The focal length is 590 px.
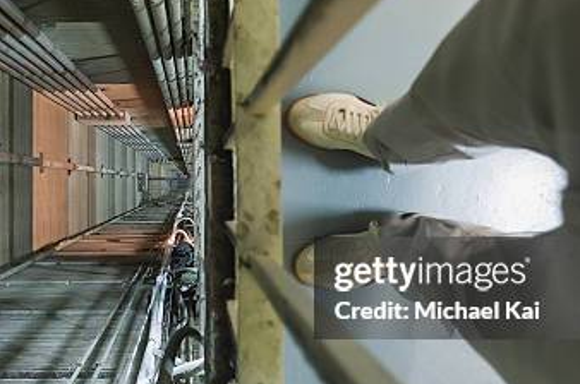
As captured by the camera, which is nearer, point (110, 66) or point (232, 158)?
point (232, 158)

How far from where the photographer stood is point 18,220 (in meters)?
8.99

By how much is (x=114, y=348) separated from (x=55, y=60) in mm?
4509

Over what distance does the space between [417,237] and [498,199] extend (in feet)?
2.89

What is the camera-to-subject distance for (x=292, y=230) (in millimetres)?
2226

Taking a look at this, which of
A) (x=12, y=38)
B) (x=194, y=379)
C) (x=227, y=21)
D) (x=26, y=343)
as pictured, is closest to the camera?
(x=227, y=21)

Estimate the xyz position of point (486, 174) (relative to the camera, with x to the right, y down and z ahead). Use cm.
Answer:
(74, -7, 237)

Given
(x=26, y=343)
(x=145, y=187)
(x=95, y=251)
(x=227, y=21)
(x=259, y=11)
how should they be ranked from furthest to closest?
(x=145, y=187) → (x=95, y=251) → (x=26, y=343) → (x=227, y=21) → (x=259, y=11)

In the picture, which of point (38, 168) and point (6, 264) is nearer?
point (6, 264)

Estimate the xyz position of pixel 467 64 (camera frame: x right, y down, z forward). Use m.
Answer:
(0.19, -0.14, 0.65)

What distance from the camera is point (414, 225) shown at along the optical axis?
1749mm

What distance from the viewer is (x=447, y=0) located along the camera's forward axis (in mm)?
2340

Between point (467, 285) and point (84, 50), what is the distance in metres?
7.31

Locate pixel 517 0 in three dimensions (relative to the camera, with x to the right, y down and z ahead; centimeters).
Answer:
(20, -17, 55)

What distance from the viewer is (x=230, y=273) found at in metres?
1.42

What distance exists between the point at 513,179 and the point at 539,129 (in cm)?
195

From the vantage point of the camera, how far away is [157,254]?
928 centimetres

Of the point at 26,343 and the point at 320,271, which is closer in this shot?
the point at 320,271

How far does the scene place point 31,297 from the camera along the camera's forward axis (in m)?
6.52

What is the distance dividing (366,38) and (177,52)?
16.6 feet

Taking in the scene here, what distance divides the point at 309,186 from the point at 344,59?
49cm

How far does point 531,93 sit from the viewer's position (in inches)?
22.9

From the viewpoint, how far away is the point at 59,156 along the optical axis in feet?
38.4
